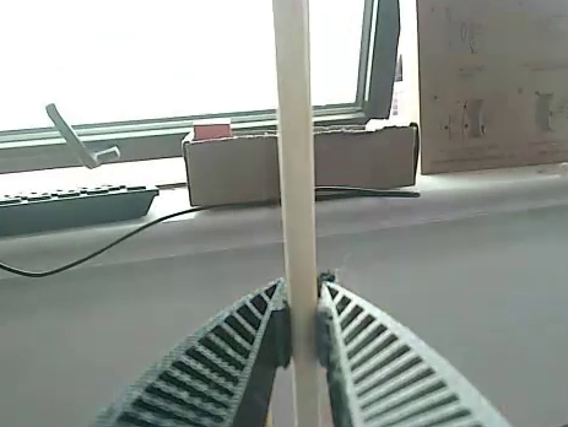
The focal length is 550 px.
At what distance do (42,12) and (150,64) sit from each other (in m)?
0.143

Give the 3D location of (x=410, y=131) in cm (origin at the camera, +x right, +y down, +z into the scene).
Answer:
(10.1, -6.5, 43.9)

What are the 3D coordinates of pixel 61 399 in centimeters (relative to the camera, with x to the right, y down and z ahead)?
(-17.6, 14.8, 45.3)

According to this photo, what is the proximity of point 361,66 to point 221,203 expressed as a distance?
511mm

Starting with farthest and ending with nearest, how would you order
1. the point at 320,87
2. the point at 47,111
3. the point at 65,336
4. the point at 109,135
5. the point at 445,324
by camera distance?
1. the point at 320,87
2. the point at 109,135
3. the point at 47,111
4. the point at 445,324
5. the point at 65,336

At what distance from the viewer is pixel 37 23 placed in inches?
28.59

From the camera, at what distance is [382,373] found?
9.8 cm

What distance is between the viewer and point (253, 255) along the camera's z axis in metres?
0.466

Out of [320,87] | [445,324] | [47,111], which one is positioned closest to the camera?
[445,324]

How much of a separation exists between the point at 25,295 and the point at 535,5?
0.507 metres

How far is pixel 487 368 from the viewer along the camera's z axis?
0.533 metres

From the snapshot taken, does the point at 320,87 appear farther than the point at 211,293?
Yes

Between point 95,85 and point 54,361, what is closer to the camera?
point 54,361

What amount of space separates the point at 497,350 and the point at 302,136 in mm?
490

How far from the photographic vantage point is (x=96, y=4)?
730 millimetres

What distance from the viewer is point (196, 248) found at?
43.5cm

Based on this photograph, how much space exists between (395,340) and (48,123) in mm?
756

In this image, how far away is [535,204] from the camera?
491mm

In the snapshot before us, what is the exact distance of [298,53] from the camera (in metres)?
0.105

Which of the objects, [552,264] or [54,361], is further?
[552,264]

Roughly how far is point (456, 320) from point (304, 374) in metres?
0.418

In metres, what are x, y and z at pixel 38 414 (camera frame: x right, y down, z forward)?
(-0.194, 0.158, 0.451)

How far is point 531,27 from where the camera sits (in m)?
0.511
